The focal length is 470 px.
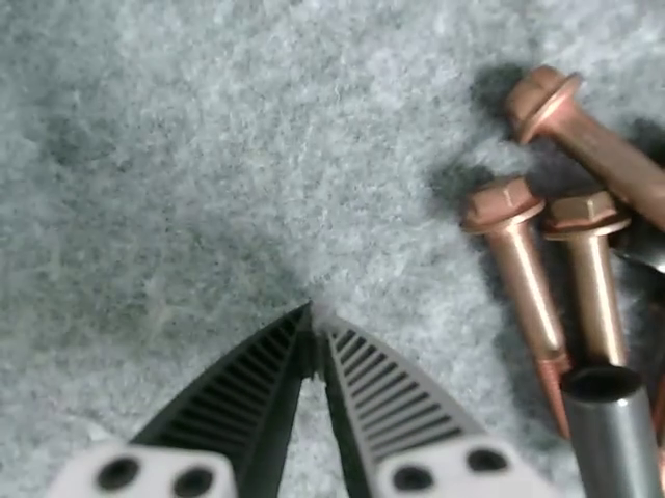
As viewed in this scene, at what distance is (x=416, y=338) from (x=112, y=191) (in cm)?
9.5

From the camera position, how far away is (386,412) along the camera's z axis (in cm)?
8.8

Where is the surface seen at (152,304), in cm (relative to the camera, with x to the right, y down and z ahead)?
(-5.2, 1.6, 13.6)

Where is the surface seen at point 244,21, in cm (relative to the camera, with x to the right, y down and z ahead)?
(-2.3, -6.0, 12.4)

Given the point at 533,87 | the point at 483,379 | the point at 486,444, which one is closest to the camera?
the point at 486,444

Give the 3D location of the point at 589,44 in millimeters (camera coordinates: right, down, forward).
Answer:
(64, -51, 116)

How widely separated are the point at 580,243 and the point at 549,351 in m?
0.028

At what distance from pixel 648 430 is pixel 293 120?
0.373ft

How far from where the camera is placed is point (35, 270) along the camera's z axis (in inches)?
5.43

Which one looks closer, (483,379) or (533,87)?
(533,87)

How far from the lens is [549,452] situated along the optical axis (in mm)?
131

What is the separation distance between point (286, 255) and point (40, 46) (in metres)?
0.090

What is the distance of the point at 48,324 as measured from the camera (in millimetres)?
139

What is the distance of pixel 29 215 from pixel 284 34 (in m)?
0.089

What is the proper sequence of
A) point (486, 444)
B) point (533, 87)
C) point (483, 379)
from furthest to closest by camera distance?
1. point (483, 379)
2. point (533, 87)
3. point (486, 444)

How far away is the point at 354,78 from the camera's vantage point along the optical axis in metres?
0.123

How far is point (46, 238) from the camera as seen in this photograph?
0.136 m

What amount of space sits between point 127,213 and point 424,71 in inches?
3.54

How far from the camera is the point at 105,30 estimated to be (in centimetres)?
12.8

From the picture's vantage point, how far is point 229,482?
71 millimetres

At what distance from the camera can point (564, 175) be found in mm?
121

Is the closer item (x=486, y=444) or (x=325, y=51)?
(x=486, y=444)

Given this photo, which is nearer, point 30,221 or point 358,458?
point 358,458
